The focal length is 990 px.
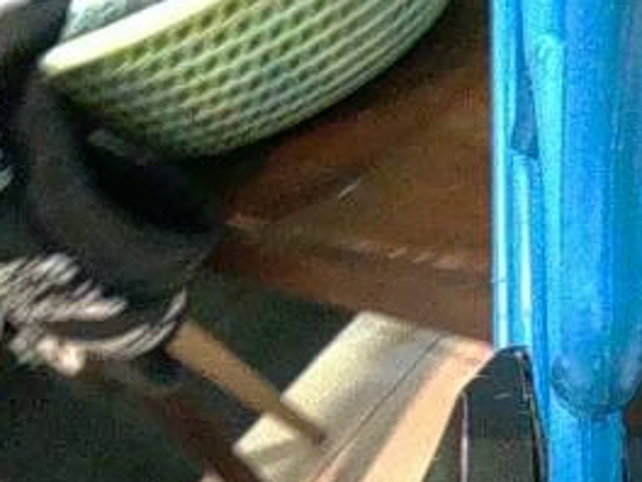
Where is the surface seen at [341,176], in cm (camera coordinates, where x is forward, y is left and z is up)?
(39.6, -0.8, 2.6)

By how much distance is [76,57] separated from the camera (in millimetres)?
388

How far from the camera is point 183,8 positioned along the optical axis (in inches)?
14.71

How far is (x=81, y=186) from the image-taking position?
1.356ft

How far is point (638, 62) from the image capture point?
0.061 m

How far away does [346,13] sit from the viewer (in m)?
0.404

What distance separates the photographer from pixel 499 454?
8.0 centimetres

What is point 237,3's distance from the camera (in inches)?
14.91

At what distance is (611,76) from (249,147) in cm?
38.7

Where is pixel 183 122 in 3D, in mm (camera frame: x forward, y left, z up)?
(419, 57, 49)

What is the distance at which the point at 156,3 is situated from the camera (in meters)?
0.397

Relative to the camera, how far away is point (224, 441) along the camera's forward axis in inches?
42.14

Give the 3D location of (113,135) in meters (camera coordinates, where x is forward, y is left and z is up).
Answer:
(0.421, 0.085, 0.044)
